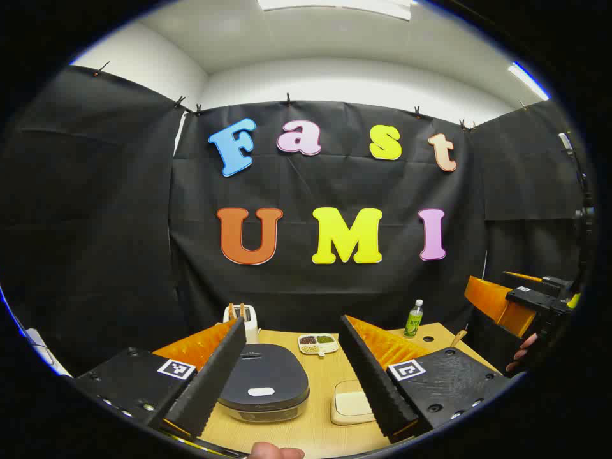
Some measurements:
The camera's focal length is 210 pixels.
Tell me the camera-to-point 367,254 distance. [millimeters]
922 millimeters
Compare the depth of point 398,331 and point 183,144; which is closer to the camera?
point 398,331
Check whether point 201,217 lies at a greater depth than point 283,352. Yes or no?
yes
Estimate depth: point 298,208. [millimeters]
930 millimeters
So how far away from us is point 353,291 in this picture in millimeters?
920 millimeters
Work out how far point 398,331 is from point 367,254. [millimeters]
450 millimeters
